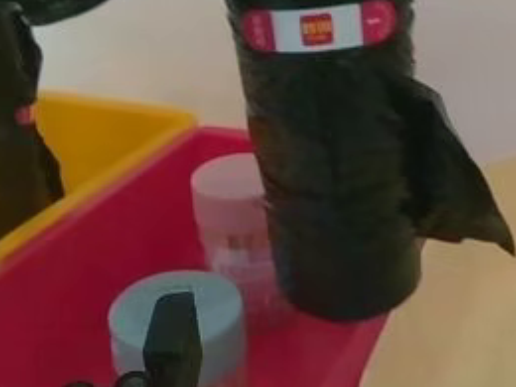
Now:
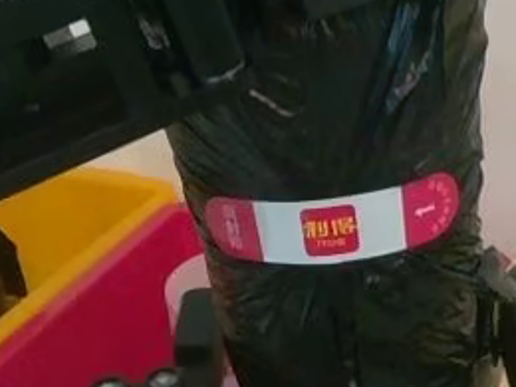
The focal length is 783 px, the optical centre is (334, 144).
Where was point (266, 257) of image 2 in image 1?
[278, 48]
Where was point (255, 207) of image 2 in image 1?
[272, 15]
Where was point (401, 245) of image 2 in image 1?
[359, 42]
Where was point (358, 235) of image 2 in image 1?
[333, 33]
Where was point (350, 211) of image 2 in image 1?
[328, 17]
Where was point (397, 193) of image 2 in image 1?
[357, 8]
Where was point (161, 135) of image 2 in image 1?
[183, 79]
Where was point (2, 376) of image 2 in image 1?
[60, 242]
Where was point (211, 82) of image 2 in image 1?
out of view
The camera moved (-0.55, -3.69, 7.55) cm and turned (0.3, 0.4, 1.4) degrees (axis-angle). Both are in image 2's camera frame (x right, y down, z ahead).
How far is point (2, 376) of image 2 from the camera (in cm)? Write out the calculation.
Match in image 1: (60, 242)
Lens distortion: small
Corrected for the turn = (60, 242) rotated by (-0.3, -0.4, -1.4) degrees = (56, 253)
Parallax in y = 253 - 376 = -123 px
Pixels from centre = 253 - 144 = 109 px
Depth = (focal length × move down - pixels from centre × move ahead) / parallax = (783 × (-3.69) - 109 × 7.55) / (-123) = (-2889.27 - 822.95) / (-123) = -3712.22 / (-123) = 30.2 cm
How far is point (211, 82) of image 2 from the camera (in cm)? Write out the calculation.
Match in image 1: out of view, so can't triangulate
Depth by eye ≈ 8.9 cm
